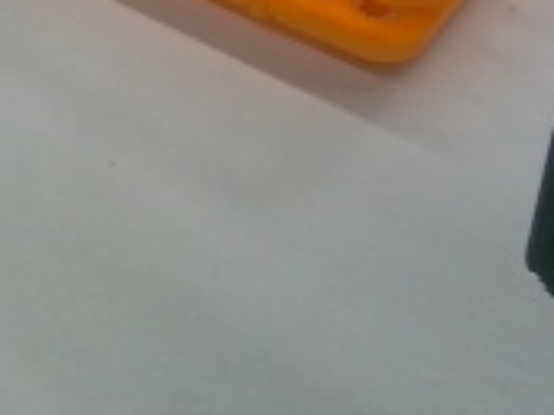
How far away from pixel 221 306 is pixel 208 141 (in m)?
0.059

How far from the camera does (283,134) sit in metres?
0.229

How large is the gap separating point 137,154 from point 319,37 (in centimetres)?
7.3

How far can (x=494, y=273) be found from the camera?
203 millimetres

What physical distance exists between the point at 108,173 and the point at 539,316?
0.126m

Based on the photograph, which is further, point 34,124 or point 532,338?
point 34,124

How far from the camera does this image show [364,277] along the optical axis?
0.200 meters

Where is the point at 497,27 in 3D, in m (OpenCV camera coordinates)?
(0.077, -0.065, 0.264)

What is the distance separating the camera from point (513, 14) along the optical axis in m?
0.268

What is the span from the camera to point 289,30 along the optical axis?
25.8cm

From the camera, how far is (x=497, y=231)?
0.695 feet

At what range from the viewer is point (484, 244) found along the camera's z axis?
0.685ft

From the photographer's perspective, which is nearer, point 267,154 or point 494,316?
point 494,316

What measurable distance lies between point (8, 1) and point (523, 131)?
193 millimetres

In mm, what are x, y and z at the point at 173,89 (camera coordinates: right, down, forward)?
(-36, -41, 238)

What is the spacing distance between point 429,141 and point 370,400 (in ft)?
0.287

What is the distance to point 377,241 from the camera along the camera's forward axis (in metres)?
0.207

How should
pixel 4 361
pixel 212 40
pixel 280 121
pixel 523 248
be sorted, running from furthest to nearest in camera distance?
pixel 212 40 > pixel 280 121 > pixel 523 248 > pixel 4 361

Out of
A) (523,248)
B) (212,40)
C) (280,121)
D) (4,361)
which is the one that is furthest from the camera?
(212,40)

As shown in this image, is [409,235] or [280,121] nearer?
[409,235]

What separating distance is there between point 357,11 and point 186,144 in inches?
2.77

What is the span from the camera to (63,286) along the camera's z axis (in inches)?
7.53

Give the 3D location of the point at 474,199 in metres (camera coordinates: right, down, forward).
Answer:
(0.056, -0.003, 0.218)
